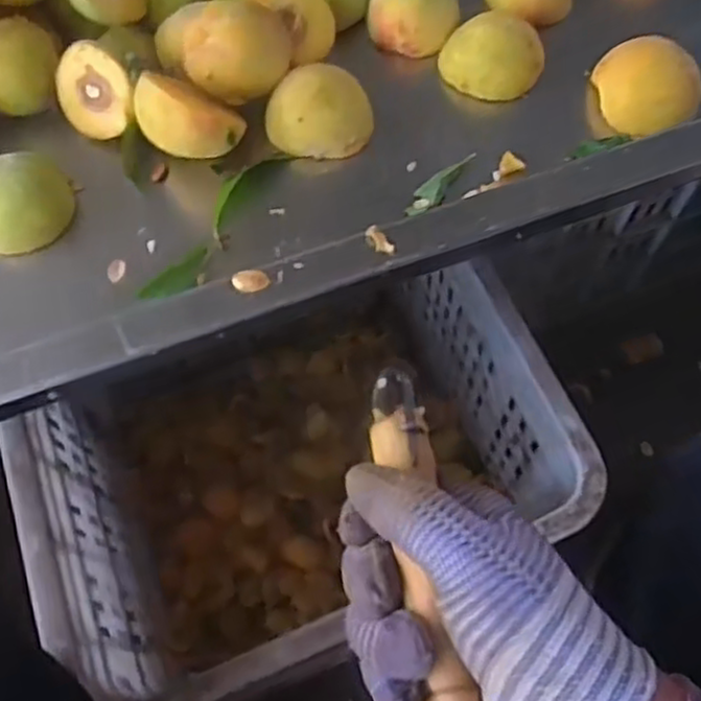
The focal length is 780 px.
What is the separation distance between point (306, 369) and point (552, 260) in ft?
0.887

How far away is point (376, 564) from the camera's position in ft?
0.985

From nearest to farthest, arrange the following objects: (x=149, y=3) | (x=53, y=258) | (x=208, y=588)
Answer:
(x=53, y=258) → (x=149, y=3) → (x=208, y=588)

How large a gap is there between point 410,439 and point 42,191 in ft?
0.888

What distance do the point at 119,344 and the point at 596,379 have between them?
59.5 cm

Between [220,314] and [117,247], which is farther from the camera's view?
[117,247]

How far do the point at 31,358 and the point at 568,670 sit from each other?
268 mm

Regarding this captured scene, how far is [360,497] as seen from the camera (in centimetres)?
30.2

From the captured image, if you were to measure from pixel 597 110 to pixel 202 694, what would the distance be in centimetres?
42.8

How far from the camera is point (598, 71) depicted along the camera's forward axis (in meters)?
0.495

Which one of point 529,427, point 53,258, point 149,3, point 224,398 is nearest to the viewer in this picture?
point 53,258

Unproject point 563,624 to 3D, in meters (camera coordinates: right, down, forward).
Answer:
(0.073, 0.093, 0.270)

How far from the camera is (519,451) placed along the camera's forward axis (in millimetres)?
639

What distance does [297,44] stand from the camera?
0.487 meters

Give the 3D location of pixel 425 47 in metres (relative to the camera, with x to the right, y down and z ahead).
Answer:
(0.050, -0.202, 0.504)

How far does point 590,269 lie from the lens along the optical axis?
0.791m

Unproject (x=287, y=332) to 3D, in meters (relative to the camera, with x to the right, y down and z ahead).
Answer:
(-0.064, -0.019, 0.804)

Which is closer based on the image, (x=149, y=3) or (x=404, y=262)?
(x=404, y=262)

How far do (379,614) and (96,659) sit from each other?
294 mm

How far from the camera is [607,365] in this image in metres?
0.834

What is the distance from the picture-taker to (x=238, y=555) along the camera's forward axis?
2.375 ft

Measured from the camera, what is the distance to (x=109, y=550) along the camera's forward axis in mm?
634

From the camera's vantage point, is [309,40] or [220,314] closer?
[220,314]
